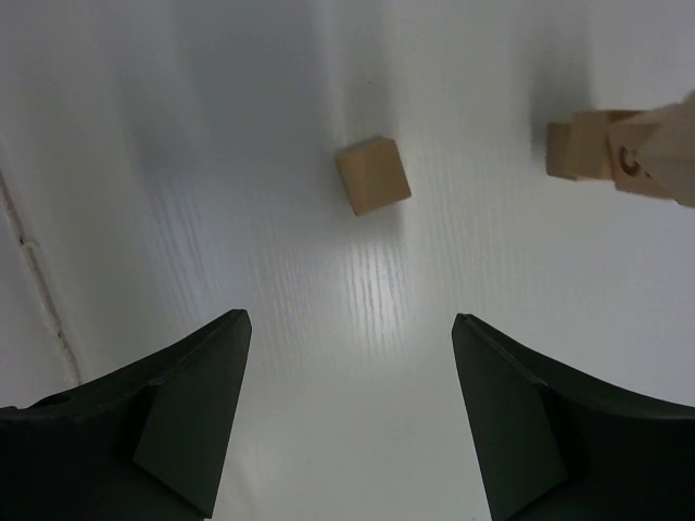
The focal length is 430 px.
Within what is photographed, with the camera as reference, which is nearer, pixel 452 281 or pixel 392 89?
pixel 392 89

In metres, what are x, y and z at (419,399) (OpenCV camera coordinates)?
(0.042, 0.088, 0.280)

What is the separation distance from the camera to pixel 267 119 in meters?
0.221

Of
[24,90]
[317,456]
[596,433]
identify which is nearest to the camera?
[596,433]

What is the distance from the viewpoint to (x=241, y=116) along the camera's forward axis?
220mm

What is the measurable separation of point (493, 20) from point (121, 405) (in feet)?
0.773

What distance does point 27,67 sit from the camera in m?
0.204

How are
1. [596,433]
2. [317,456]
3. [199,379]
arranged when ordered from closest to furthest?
[596,433], [199,379], [317,456]

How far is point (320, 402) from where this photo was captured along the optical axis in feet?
0.900

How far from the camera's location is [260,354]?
261 millimetres

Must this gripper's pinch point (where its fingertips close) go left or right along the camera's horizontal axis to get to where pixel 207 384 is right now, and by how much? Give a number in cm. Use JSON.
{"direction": "left", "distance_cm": 3.5}

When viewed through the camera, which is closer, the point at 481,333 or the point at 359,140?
the point at 481,333

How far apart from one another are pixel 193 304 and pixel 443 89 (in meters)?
0.183

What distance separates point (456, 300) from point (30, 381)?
0.839 ft

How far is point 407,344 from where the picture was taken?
0.267 meters

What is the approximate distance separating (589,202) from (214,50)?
223mm

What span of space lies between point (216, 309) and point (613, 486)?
223mm

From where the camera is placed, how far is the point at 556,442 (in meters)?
0.075

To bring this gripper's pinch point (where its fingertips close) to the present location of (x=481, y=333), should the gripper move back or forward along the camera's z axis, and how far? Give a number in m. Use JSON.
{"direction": "back", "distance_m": 0.028}

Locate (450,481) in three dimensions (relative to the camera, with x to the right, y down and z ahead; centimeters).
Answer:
(6.8, 15.4, 30.3)

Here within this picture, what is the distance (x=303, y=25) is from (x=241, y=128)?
59 millimetres

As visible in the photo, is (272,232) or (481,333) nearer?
(481,333)

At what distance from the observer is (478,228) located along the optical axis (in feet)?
0.817

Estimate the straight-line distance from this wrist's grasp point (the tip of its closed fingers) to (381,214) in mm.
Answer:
107

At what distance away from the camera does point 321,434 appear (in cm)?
28.2

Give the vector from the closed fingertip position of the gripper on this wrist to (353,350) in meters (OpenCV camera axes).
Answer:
(0.002, 0.031, 0.116)

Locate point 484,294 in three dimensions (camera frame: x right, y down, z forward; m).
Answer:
(0.079, 0.018, 0.262)
